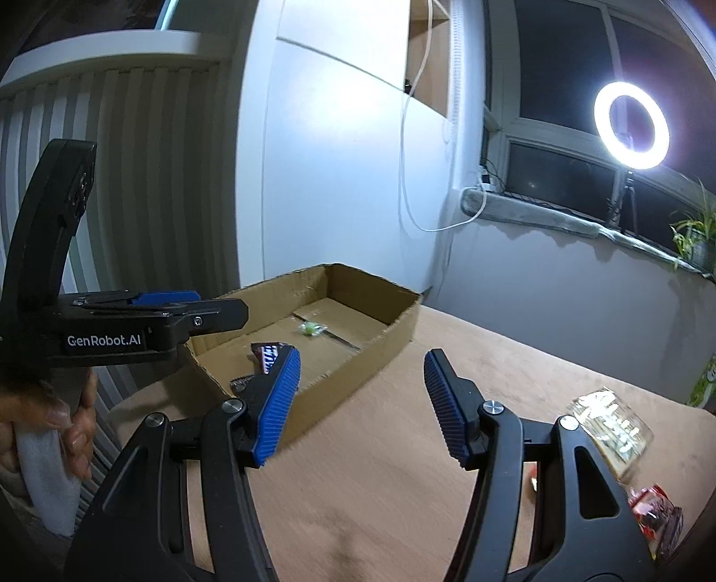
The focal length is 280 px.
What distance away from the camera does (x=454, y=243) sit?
78.6 centimetres

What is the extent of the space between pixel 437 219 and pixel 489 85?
1.027 m

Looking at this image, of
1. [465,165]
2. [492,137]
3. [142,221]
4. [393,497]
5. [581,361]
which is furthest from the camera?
[492,137]

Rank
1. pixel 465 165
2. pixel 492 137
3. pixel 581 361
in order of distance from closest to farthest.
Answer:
1. pixel 581 361
2. pixel 465 165
3. pixel 492 137

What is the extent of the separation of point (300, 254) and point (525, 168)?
4.534ft

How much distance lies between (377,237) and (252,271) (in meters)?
0.287

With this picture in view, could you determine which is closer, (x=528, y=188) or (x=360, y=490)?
(x=360, y=490)

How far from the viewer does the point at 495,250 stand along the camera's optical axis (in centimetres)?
71.5

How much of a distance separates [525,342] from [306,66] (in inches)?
33.29

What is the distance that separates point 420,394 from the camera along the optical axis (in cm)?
26.4

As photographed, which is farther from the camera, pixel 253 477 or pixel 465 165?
pixel 465 165

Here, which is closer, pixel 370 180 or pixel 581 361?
pixel 370 180

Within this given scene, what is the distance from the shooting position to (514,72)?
0.982 metres

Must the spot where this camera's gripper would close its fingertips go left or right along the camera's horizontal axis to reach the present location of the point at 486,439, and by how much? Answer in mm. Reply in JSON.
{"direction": "right", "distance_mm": 37}

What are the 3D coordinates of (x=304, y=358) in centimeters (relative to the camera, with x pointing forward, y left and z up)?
(30.0, 6.0, -8.5)

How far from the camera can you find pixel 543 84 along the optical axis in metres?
0.922

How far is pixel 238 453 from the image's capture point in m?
0.060

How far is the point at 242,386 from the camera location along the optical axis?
234 mm

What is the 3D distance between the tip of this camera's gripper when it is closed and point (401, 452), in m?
0.129

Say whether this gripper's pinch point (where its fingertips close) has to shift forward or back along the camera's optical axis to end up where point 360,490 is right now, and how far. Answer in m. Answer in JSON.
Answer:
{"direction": "forward", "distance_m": 0.032}

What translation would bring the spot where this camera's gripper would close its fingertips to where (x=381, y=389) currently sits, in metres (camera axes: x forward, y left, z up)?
(0.140, -0.023, -0.073)

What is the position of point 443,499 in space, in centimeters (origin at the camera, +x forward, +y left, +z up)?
(15.2, -6.4, -16.2)

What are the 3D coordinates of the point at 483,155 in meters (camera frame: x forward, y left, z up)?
(1.194, -0.641, 0.653)

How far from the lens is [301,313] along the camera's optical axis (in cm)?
38.4

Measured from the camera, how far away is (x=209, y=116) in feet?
0.930

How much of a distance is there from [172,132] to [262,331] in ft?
1.014

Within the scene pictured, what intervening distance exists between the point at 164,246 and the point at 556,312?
905mm
